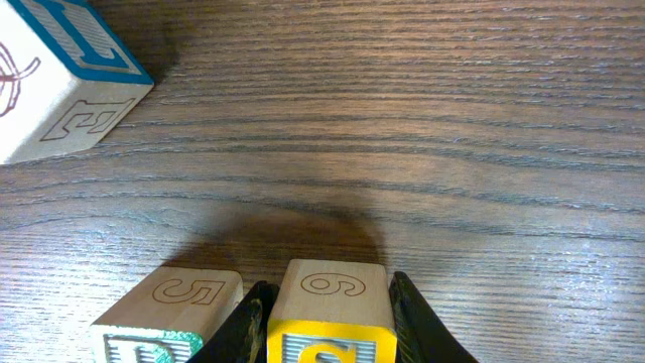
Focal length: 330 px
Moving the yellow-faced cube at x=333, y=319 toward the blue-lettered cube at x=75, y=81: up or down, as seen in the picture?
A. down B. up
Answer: B
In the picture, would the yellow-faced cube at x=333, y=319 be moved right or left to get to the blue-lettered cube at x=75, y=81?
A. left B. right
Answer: A
